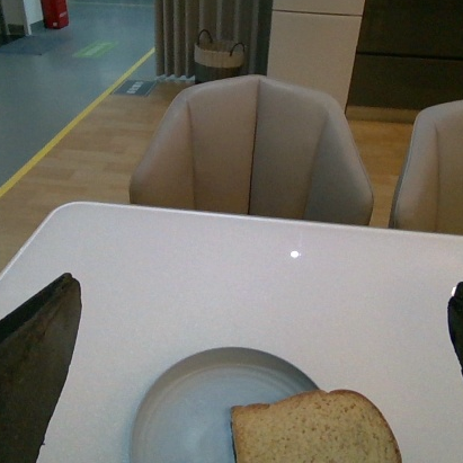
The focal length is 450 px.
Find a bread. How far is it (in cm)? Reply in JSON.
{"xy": [320, 426], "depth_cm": 41.0}
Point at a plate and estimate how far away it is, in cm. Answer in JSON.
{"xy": [183, 412], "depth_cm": 45.8}
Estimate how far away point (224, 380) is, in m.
0.494
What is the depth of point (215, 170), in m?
0.937
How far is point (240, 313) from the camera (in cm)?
59.7
